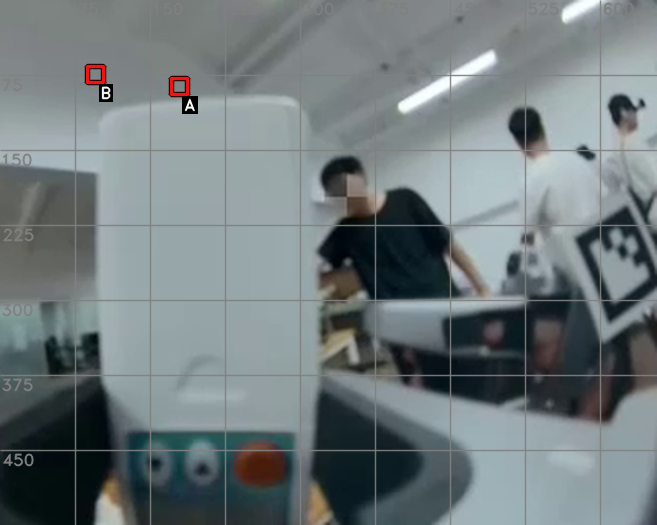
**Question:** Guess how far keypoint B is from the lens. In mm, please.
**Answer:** 1395

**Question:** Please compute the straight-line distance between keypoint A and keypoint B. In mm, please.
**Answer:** 777

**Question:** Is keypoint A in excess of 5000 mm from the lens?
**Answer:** No.

